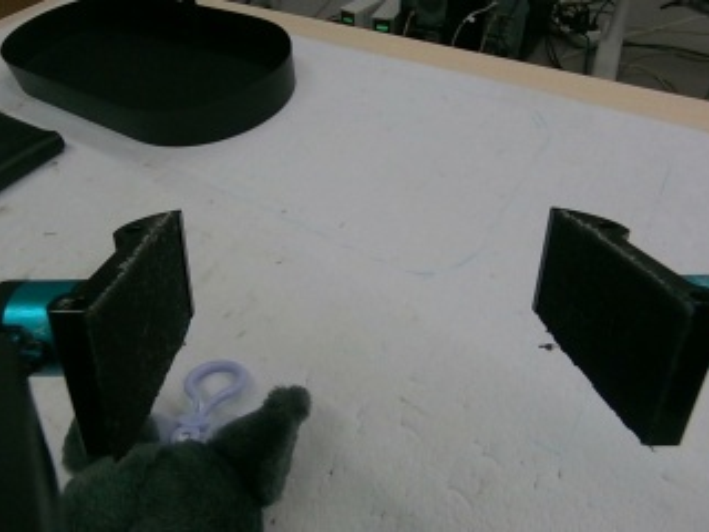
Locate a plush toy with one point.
(x=178, y=477)
